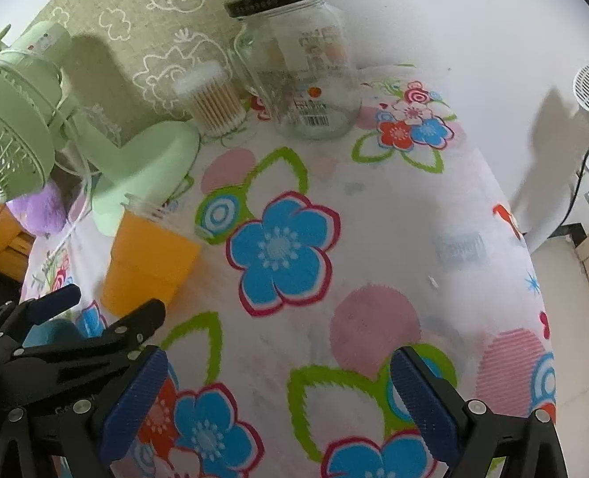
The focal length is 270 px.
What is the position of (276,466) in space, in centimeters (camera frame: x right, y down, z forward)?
(-0.9, 13.3, 11.9)

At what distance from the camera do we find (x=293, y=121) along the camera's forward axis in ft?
0.695

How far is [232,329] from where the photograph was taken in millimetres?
171

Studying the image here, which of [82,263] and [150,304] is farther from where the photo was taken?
[82,263]

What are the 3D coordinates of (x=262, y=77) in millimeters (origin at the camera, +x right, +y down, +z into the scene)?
(-22, -123, 179)

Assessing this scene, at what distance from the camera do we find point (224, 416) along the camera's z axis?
0.142 meters

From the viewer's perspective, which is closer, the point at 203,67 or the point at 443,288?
the point at 443,288

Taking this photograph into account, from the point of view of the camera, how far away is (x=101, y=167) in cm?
25.0

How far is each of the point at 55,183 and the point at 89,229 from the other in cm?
14.9

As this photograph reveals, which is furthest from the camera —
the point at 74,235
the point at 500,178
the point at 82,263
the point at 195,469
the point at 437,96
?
the point at 74,235

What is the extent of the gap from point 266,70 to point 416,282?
17.7 centimetres

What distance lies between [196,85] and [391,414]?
0.311m

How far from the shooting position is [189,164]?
0.887 ft

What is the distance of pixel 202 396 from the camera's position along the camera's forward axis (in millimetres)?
152

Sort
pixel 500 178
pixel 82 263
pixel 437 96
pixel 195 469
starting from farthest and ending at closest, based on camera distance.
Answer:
pixel 82 263
pixel 437 96
pixel 500 178
pixel 195 469

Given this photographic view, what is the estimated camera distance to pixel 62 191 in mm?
365

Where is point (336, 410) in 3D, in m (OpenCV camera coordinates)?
(0.025, 0.095, 0.129)

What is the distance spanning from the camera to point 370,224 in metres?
0.180

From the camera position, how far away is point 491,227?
15.3 cm

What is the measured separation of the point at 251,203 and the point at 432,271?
0.145 metres

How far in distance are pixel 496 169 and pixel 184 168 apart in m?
0.295

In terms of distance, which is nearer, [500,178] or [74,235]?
[500,178]

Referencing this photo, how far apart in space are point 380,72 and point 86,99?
0.386 m
